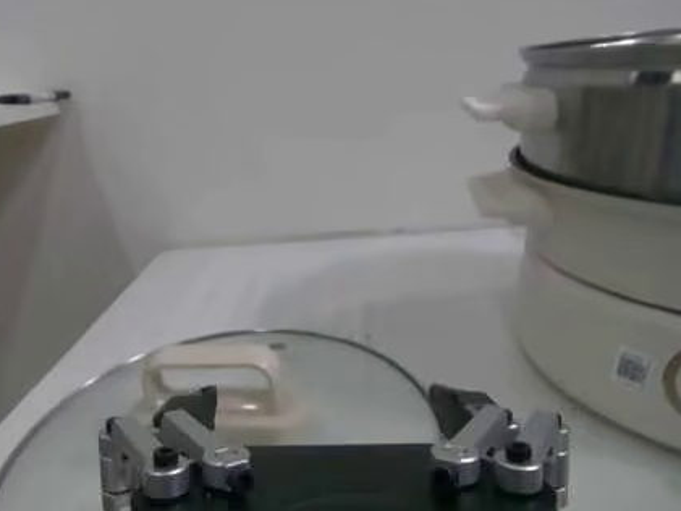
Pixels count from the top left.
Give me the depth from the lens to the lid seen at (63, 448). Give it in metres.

0.335 m

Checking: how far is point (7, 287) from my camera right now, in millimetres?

721 mm

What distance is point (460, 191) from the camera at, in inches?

26.8 in

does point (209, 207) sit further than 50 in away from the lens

No

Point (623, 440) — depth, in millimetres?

322 mm

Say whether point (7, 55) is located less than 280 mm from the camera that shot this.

No

